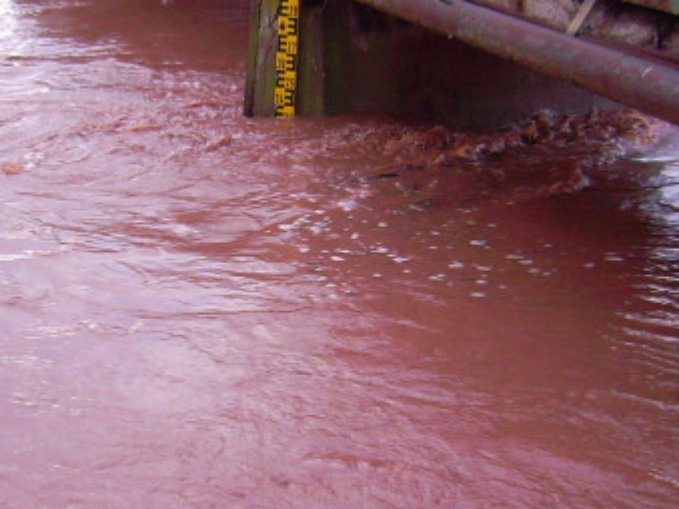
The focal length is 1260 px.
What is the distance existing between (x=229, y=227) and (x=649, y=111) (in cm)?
250

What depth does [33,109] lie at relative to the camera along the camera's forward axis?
921cm

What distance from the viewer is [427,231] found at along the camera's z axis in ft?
21.8

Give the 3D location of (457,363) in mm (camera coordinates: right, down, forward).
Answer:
(461, 431, 5033)

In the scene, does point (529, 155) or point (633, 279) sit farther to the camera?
point (529, 155)

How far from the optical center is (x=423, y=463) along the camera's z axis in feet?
14.1

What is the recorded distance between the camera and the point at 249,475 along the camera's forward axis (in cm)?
420

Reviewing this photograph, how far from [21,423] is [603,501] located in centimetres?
205

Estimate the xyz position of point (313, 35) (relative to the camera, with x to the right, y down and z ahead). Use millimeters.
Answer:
(-186, -1529, 8866)

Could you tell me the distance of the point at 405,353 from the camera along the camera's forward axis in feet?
16.8

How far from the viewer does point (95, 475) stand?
4178 mm

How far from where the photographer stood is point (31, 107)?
927 centimetres

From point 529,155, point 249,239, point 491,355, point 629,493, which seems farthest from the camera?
point 529,155

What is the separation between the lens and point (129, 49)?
454 inches

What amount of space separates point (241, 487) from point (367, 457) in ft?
1.53

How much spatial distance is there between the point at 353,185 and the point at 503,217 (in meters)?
0.98

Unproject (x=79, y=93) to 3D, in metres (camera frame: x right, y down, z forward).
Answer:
(-2.03, -1.26, 9.72)

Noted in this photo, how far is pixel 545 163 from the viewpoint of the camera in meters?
8.02

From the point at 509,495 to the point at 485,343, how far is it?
120 centimetres

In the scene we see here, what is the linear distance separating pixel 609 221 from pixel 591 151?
60.6 inches

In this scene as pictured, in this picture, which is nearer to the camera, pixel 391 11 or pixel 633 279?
pixel 633 279

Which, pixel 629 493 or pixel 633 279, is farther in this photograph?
pixel 633 279

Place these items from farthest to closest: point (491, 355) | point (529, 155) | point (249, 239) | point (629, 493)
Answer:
point (529, 155) → point (249, 239) → point (491, 355) → point (629, 493)
